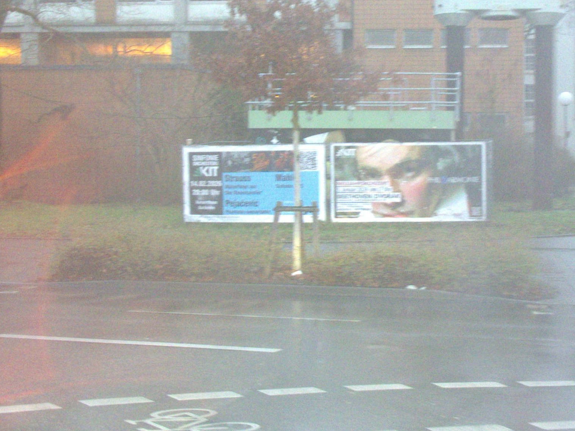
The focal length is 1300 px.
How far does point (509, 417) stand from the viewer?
9.08 metres

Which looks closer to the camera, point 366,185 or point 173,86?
point 366,185

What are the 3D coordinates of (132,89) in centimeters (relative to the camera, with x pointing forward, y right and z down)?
(4457, -533, -429)

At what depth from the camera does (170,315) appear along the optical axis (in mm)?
19922

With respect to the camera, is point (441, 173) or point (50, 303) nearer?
point (50, 303)

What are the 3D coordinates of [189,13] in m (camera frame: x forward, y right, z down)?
(57.42, -4.35, -8.86)

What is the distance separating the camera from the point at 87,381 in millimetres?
10452

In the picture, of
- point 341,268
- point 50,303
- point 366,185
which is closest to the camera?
point 341,268

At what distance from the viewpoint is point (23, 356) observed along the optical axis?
1202 centimetres

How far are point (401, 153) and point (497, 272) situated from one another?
1079 centimetres

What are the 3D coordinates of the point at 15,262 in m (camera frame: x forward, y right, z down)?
(23.76, -4.98, 0.85)

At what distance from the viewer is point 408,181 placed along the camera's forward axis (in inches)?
1130

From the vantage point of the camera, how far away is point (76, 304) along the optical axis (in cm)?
2047

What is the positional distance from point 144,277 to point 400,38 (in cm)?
3844

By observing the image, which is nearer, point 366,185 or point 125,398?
point 125,398

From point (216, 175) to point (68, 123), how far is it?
54.4 ft

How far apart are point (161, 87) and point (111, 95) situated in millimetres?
1812

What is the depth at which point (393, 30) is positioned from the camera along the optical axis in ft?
187

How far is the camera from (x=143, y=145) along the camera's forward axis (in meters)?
44.6

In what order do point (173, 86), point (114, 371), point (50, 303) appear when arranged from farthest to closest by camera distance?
point (173, 86) → point (50, 303) → point (114, 371)

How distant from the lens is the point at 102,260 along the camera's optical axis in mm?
20436

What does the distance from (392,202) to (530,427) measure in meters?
20.0

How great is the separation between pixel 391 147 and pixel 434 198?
1.47 metres
